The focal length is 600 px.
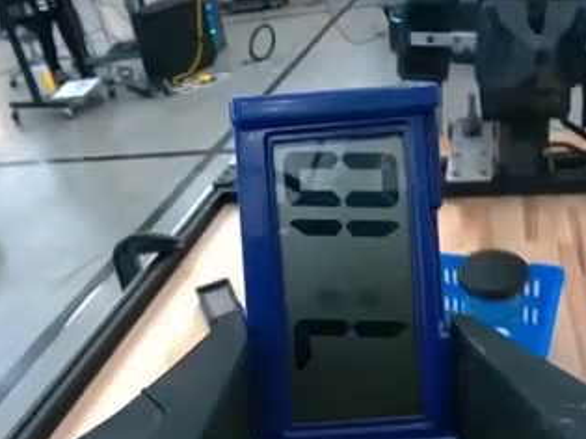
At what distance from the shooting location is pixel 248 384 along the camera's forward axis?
0.286 feet

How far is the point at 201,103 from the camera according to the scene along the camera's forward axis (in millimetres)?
4083

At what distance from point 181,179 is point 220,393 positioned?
10.010 ft

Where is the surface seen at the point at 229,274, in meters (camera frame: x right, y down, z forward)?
(-0.066, 0.058, 0.629)

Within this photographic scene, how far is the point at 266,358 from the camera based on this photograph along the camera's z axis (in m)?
0.097

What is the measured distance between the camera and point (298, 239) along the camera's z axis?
0.100 meters

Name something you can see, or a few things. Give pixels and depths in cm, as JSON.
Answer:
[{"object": "dark display", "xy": [350, 266], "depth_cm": 9.9}]

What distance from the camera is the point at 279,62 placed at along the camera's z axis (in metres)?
4.574

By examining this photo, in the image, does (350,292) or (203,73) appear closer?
(350,292)

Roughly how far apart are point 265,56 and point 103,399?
4.540m

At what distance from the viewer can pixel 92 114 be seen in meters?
4.289

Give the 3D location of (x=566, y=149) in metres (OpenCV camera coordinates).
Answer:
(0.321, -0.082, 0.704)

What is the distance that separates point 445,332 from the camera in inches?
3.83

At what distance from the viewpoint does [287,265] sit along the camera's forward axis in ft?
0.326

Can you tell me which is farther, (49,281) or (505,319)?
(49,281)

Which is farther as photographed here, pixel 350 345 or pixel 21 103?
pixel 21 103

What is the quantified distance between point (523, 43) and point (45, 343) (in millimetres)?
1994

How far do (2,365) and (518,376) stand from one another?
2.175 meters
